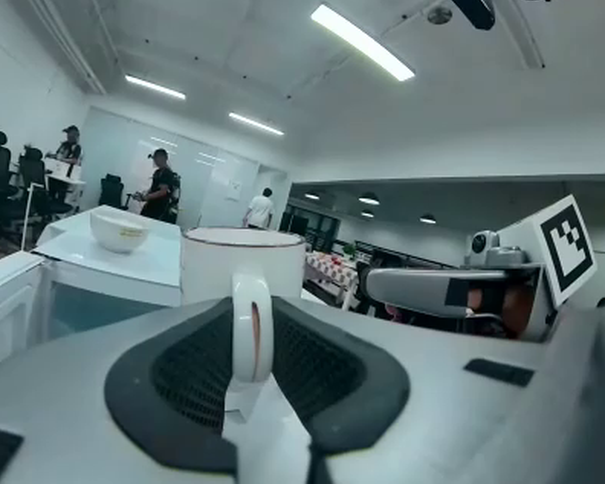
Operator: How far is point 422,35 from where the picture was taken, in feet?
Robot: Roughly 6.7 feet.
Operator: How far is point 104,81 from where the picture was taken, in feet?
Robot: Roughly 10.1 feet.
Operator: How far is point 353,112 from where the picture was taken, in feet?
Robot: Roughly 13.9 feet.
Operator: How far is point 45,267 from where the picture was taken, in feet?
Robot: Roughly 0.6 feet.
